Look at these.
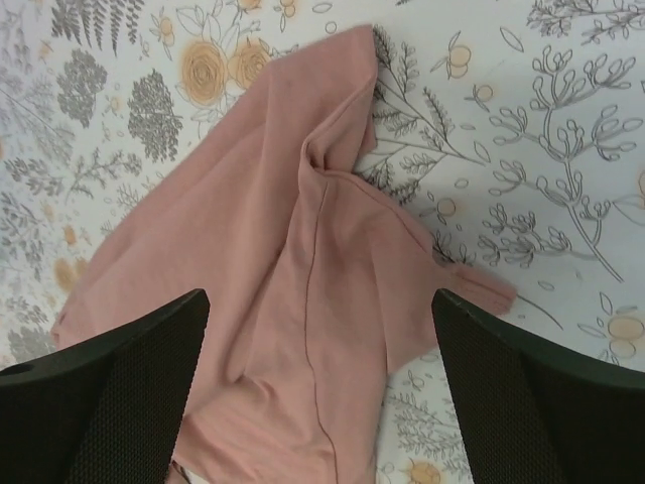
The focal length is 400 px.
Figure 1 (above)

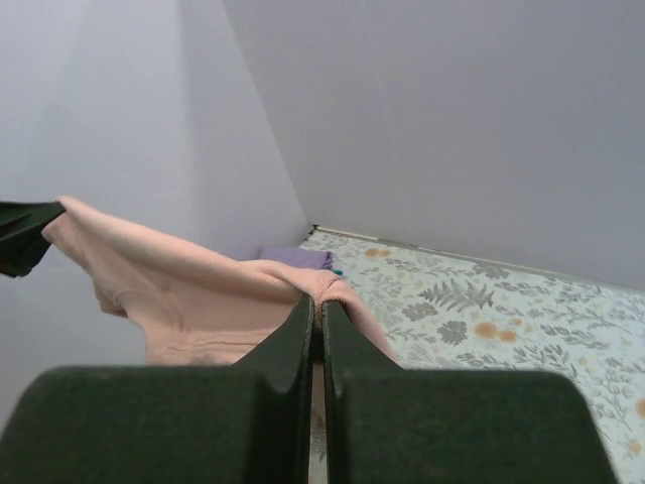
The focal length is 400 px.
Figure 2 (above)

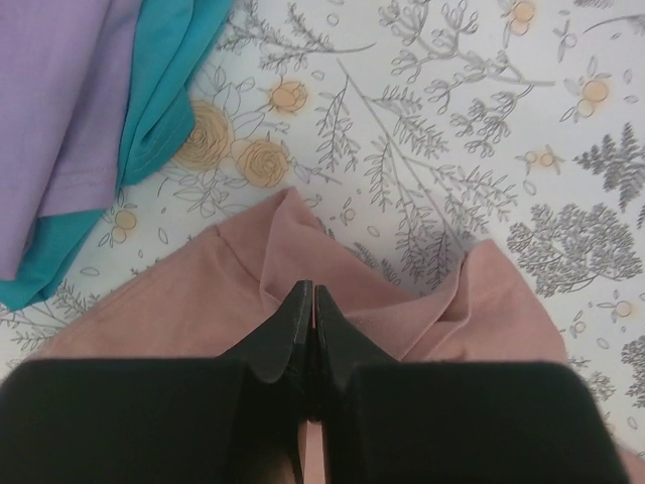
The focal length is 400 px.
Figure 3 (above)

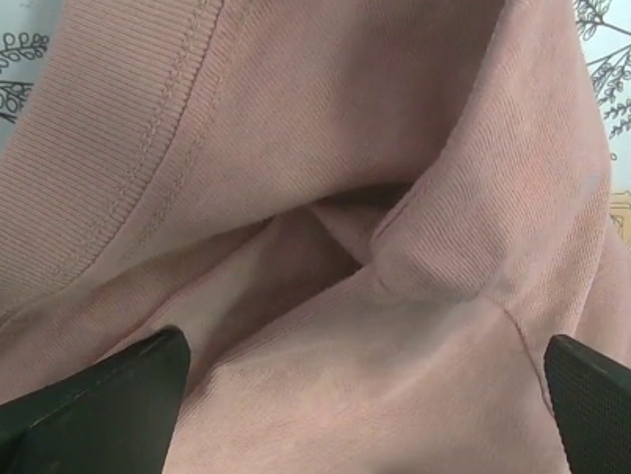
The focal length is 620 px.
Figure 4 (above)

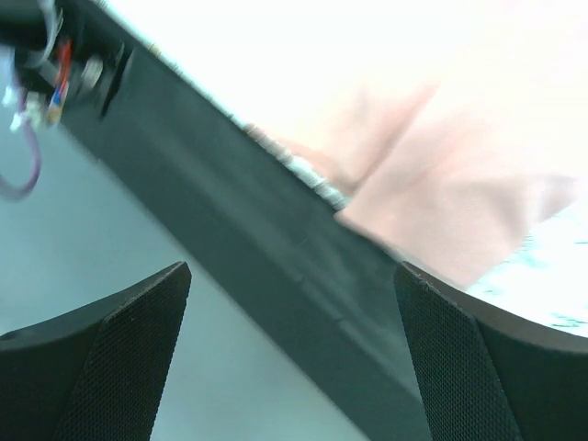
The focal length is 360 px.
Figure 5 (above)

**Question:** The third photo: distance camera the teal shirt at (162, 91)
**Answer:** It's roughly 19.6 centimeters from the lens.

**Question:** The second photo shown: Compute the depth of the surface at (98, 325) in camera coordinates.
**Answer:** 84.8 centimeters from the camera.

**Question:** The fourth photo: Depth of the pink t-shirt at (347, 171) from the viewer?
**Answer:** 13.7 centimeters from the camera.

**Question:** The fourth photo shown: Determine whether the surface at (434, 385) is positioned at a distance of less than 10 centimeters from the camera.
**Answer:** Nope.

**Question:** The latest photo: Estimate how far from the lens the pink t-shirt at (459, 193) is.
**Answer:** 20.7 centimeters from the camera.

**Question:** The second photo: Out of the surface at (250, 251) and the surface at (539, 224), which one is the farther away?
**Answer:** the surface at (250, 251)

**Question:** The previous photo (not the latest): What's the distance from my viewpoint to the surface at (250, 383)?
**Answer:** The depth is 16.8 centimeters.

